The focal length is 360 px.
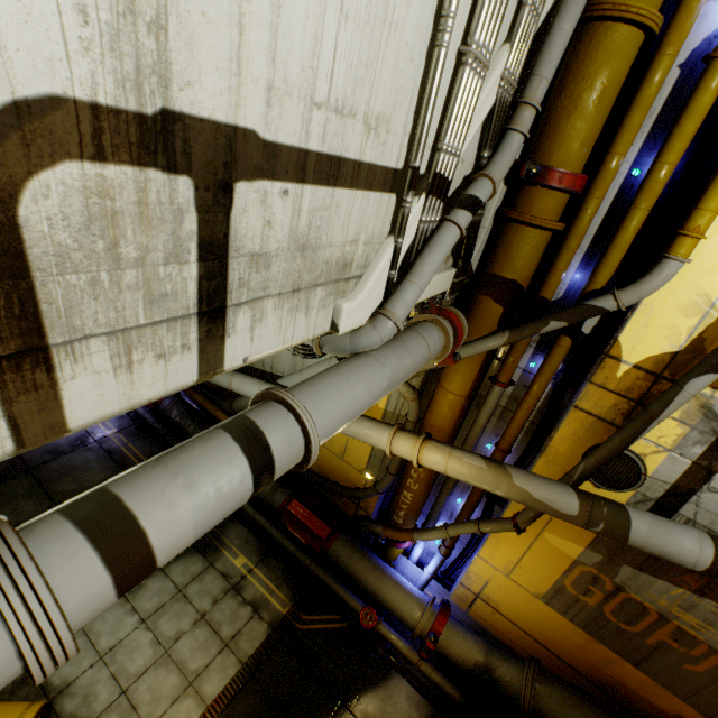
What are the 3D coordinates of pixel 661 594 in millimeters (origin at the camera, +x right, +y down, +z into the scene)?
(4843, 3764, 5750)

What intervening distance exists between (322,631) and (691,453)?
7.38 meters

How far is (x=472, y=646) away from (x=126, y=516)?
8.08m

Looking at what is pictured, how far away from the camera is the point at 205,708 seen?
6164 mm

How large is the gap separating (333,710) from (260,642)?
178 cm

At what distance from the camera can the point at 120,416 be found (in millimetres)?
11266

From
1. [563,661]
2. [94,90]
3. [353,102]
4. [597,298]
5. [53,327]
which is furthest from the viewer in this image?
[563,661]

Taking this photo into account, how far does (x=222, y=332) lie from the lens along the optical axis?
85.1 inches

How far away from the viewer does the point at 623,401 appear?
206 inches

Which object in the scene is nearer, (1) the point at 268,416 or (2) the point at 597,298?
(1) the point at 268,416

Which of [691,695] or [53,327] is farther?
[691,695]

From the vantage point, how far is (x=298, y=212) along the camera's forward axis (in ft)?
7.32

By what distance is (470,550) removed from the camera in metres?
8.10

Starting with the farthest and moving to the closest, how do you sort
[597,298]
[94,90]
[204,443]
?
[597,298]
[204,443]
[94,90]

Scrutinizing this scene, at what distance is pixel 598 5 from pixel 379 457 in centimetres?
785

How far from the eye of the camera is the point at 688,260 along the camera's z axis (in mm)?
4102

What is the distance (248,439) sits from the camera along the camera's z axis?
83.7 inches

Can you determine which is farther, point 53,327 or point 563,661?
point 563,661

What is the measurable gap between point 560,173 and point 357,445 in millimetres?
6567

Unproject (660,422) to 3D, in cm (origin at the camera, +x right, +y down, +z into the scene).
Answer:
(395, 83, 471)

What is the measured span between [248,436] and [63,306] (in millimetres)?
1107

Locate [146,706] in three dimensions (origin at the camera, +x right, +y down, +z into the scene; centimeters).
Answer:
(-357, 584, 604)

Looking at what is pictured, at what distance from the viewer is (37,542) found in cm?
141
